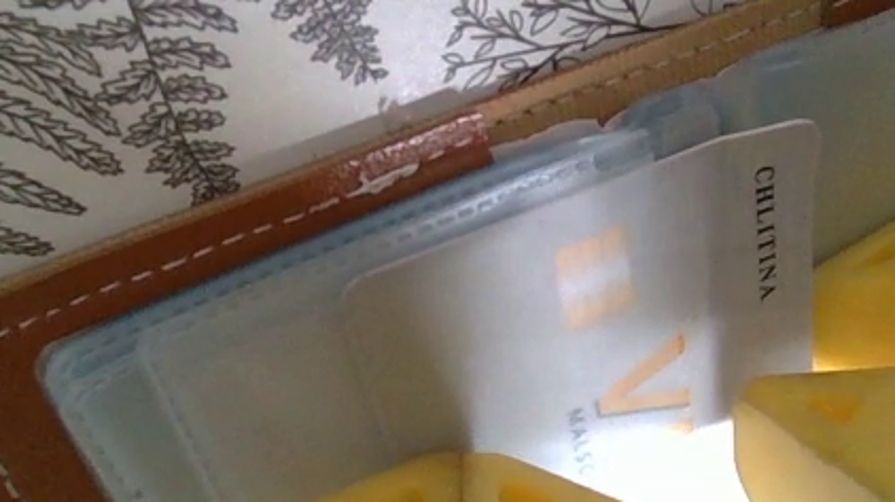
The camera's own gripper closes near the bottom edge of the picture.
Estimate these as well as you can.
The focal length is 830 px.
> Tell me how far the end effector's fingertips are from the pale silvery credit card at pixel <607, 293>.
About 1 in
